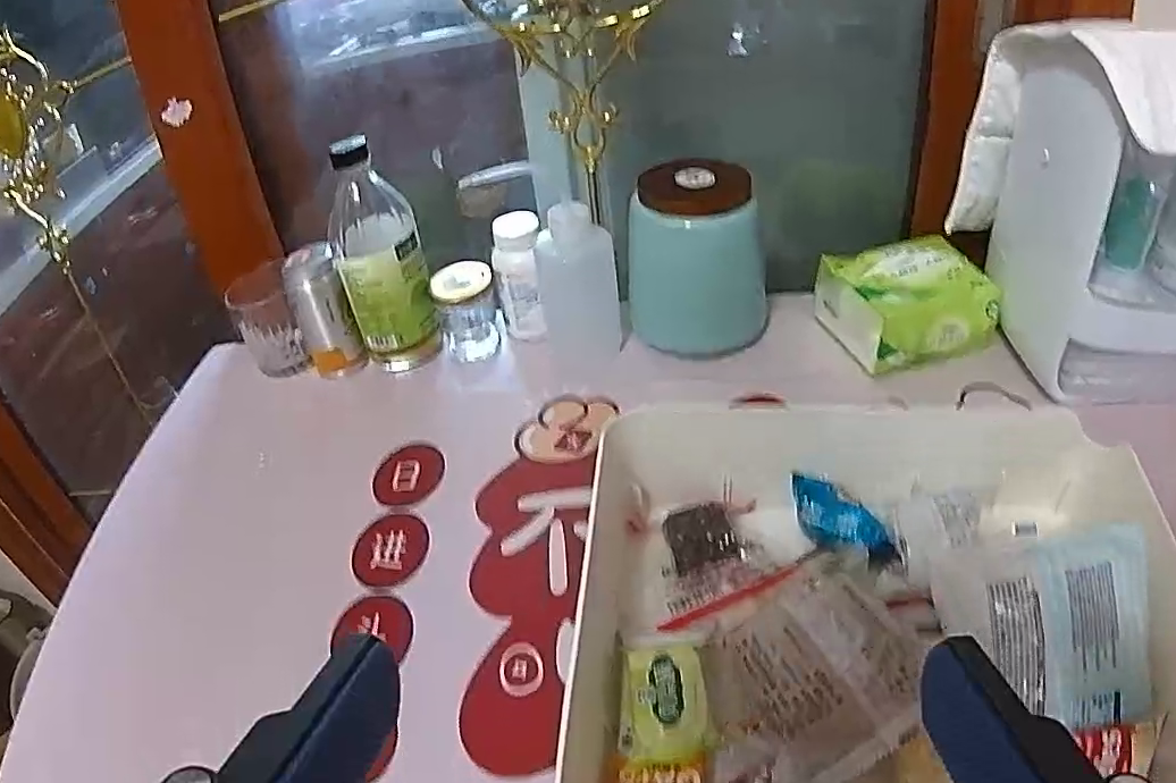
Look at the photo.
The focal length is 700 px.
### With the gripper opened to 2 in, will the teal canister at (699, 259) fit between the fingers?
No

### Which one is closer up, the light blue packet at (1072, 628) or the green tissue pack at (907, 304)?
The light blue packet

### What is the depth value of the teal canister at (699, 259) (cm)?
48.1 cm

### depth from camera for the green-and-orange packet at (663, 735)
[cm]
30.0 cm

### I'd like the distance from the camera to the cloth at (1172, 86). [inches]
11.8 in

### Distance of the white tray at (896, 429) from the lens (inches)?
14.7 in

